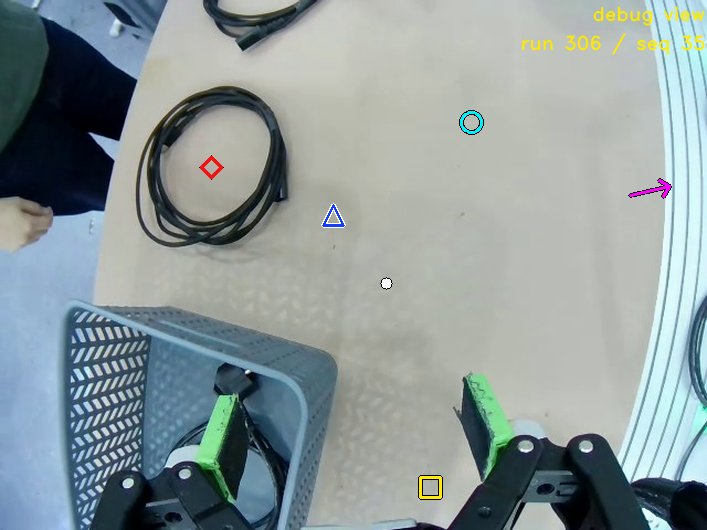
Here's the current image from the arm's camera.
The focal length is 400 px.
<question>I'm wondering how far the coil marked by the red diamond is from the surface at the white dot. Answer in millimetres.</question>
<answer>I get 210 millimeters.</answer>
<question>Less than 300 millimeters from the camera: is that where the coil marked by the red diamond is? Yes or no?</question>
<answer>No.</answer>
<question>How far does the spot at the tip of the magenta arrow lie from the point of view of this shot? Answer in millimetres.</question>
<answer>The depth is 302 millimeters.</answer>
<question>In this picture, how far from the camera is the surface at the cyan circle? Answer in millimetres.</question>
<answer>Close to 337 millimeters.</answer>
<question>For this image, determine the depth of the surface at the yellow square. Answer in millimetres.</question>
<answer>The camera is 338 millimeters from the surface at the yellow square.</answer>
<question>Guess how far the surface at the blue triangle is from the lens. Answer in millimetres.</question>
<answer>Roughly 357 millimeters.</answer>
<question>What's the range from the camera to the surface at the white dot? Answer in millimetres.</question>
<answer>349 millimeters.</answer>
